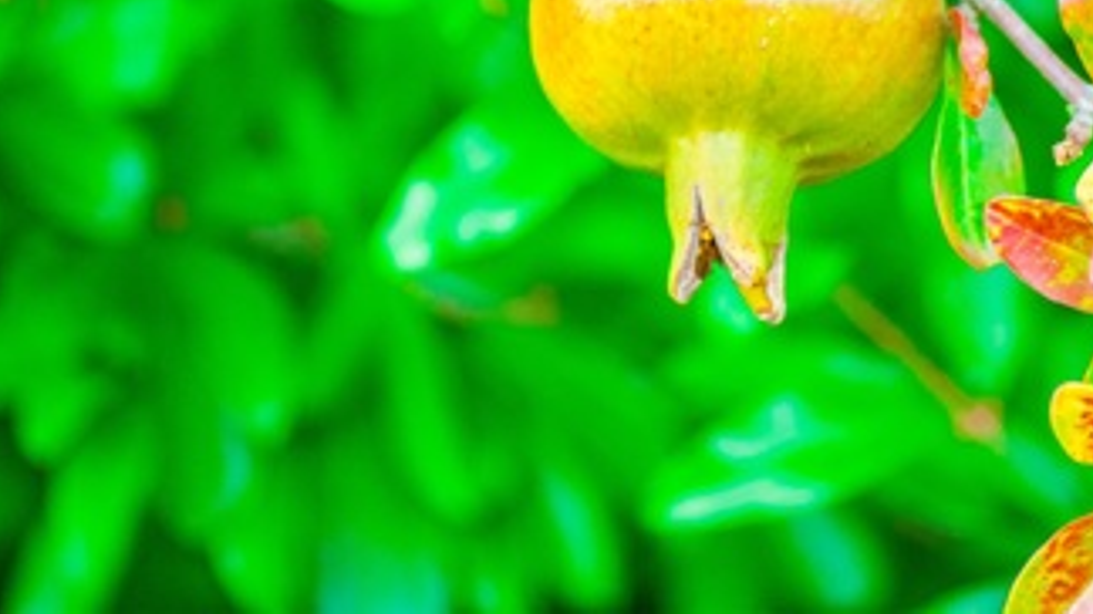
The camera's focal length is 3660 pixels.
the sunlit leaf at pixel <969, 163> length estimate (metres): 0.04
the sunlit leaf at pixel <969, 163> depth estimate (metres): 0.54
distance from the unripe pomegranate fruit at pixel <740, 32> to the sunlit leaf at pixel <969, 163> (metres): 0.05
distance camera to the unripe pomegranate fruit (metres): 0.52
